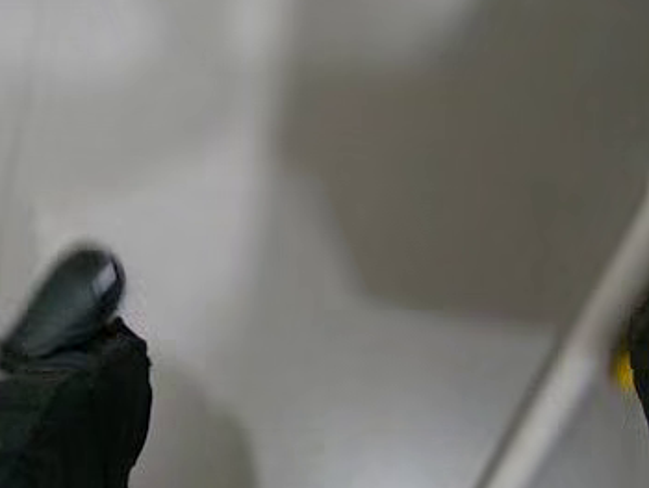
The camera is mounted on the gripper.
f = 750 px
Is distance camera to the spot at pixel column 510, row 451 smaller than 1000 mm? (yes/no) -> Yes
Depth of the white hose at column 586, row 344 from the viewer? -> I'd say 654 mm.
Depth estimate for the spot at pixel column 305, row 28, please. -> Maybe 719 mm.
